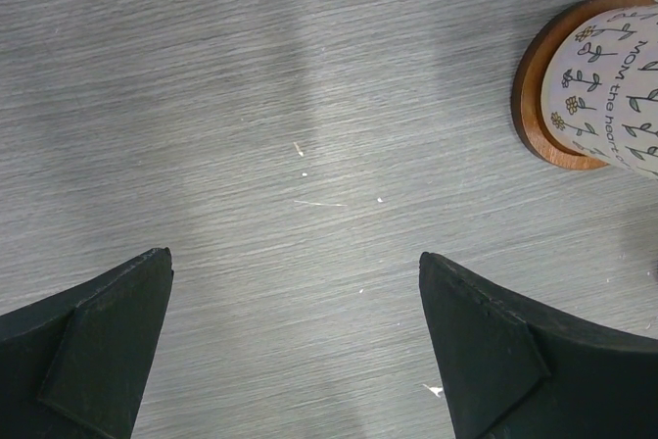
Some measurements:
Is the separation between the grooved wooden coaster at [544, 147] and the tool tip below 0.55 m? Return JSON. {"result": true}
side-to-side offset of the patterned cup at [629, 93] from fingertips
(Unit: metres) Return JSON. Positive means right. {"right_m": 0.158}
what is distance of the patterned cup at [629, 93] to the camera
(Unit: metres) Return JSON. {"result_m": 0.198}
